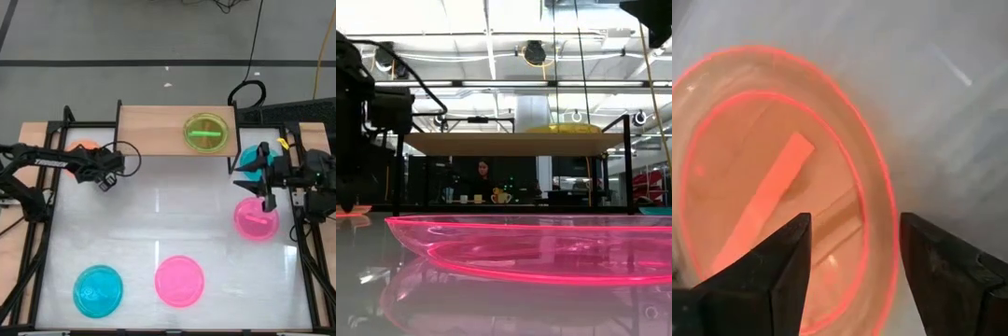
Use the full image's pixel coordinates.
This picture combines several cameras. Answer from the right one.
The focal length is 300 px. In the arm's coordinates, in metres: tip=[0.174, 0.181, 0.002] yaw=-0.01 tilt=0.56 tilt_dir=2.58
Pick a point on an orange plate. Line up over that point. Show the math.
Orange plate: at (742, 145)
Where the gripper would land: (883, 211)
Error right in the image ≈ -0.082 m
Error up in the image ≈ 0.030 m
Image right, in the arm's axes = (cos(yaw), sin(yaw)) = (cos(-0.01), sin(-0.01)) = (1.000, -0.010)
Image up, in the arm's axes = (-sin(yaw), cos(yaw)) = (0.010, 1.000)
Move = error right · image right + error up · image up = -0.082 · (1.000, -0.010) + 0.030 · (0.010, 1.000) = (-0.082, 0.031) m
Target = tip + move = (0.174, 0.181) + (-0.082, 0.031) = (0.092, 0.212) m
Length of the move = √((-0.082)² + 0.031²) = 0.088 m
Already lined up (within 0.02 m)? 0.088 ≥ 0.02, so no
